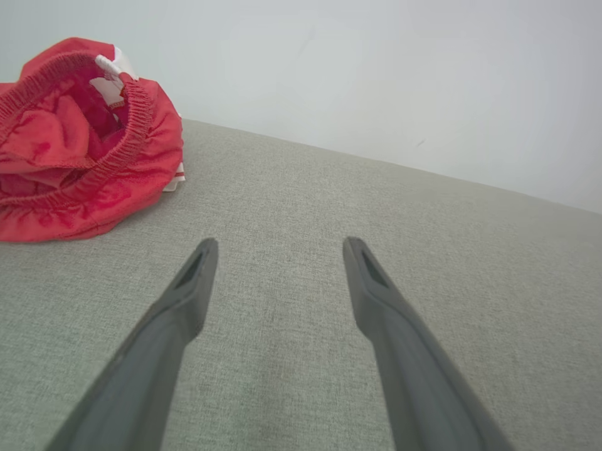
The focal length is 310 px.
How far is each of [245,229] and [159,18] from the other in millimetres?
529

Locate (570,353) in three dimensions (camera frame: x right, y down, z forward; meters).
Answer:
(0.215, 0.102, 0.245)

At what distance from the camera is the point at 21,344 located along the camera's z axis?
15.9 cm

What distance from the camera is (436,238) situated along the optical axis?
0.320m

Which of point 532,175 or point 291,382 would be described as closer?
point 291,382

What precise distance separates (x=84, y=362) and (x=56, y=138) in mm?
138

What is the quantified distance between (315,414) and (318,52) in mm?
600

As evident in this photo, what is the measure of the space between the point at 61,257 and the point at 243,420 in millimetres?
173

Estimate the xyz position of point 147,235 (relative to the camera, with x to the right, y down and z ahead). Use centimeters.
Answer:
(-12.5, 0.8, 23.9)

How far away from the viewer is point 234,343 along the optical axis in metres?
0.189

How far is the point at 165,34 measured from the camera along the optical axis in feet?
1.862

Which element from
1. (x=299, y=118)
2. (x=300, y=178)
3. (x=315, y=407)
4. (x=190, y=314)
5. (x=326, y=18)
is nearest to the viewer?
(x=190, y=314)

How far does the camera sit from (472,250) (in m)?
0.319

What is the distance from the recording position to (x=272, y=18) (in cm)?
55.6

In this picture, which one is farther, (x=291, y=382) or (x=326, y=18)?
(x=326, y=18)

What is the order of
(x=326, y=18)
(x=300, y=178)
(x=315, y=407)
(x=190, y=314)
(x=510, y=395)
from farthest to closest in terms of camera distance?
(x=326, y=18)
(x=300, y=178)
(x=510, y=395)
(x=315, y=407)
(x=190, y=314)

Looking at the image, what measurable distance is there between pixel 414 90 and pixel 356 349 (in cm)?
56.8

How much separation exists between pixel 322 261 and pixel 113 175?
0.177m

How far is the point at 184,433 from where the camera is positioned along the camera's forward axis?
15.0cm

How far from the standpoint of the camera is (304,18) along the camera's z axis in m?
0.556

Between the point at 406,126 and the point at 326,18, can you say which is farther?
the point at 406,126

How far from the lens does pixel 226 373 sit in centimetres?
17.6

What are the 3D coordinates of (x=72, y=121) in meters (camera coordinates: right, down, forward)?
(-0.154, -0.071, 0.193)
